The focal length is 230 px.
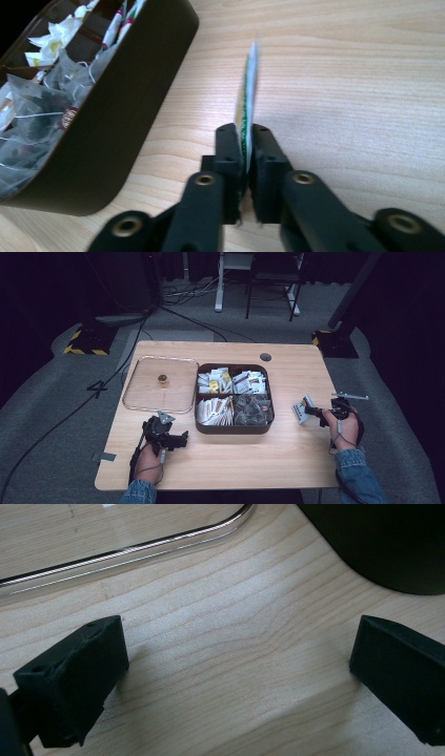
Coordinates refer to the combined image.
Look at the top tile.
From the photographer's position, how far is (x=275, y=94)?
0.17m

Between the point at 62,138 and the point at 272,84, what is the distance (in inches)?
5.88

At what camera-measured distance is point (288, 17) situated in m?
0.20

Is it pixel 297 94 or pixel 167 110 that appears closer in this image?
pixel 297 94

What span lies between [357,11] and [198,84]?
0.457 feet

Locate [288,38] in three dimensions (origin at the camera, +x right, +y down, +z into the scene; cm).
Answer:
(5.6, -7.4, 19.0)

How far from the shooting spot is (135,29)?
18.2 cm

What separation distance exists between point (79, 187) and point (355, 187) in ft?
0.58

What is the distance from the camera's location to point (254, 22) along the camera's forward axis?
0.22 m

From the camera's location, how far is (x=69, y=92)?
19.5 cm

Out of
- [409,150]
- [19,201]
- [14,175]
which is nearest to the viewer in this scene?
[409,150]

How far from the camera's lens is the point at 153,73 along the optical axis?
204 mm

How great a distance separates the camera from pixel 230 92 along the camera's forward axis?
188 millimetres

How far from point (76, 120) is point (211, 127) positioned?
0.306 ft

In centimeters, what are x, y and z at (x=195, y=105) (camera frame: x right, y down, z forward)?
(-2.2, -1.8, 19.8)

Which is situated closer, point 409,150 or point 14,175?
point 409,150

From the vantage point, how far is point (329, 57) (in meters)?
0.17

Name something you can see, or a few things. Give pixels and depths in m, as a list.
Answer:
- dark box (120,121): 0.181 m
